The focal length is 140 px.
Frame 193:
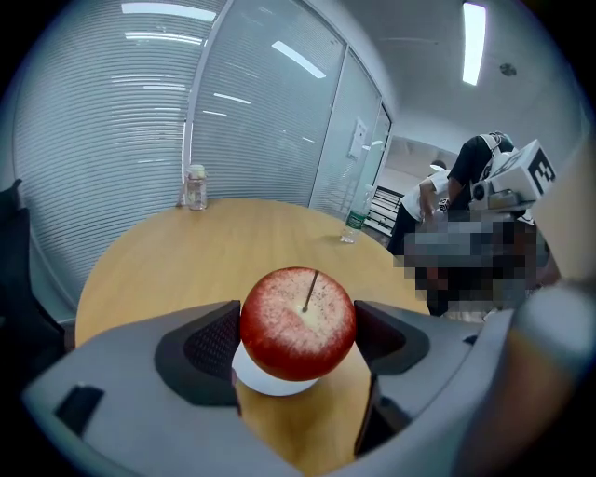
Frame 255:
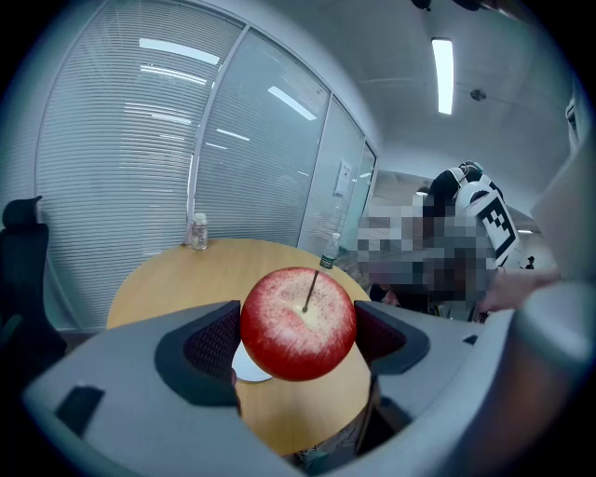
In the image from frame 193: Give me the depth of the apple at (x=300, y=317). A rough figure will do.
0.06 meters
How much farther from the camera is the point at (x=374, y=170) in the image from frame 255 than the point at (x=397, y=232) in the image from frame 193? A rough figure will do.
1.54 meters
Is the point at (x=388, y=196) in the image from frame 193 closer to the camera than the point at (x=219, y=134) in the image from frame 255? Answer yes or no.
no
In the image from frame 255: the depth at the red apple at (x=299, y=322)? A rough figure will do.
0.06 meters
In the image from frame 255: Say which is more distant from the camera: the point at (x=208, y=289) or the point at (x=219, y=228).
the point at (x=219, y=228)
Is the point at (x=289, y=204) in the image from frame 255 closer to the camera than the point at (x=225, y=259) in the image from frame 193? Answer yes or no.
no
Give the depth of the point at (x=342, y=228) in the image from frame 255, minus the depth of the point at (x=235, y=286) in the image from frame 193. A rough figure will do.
2.12 meters
